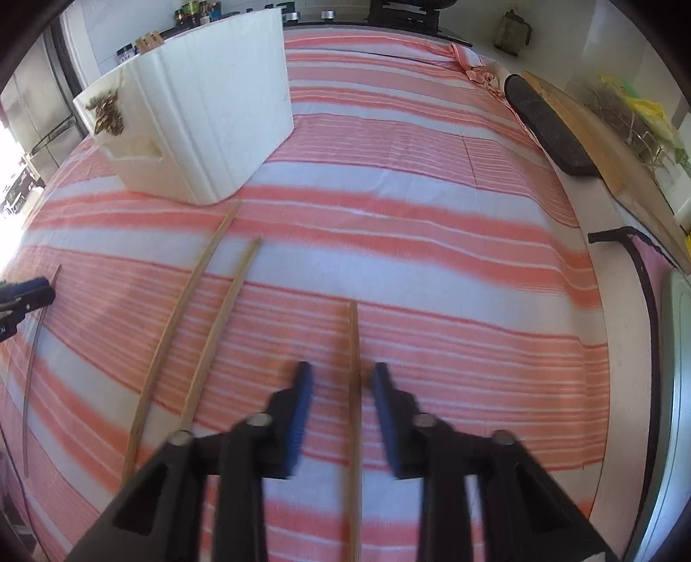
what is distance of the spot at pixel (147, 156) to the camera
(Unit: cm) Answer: about 12.6 cm
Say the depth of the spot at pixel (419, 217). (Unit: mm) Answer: about 159 mm
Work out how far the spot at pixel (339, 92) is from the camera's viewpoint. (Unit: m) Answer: about 0.239 m
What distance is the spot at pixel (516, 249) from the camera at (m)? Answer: about 0.147 m
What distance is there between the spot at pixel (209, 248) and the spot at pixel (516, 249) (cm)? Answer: about 20.0 cm
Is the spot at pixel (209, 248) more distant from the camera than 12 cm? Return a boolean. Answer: true
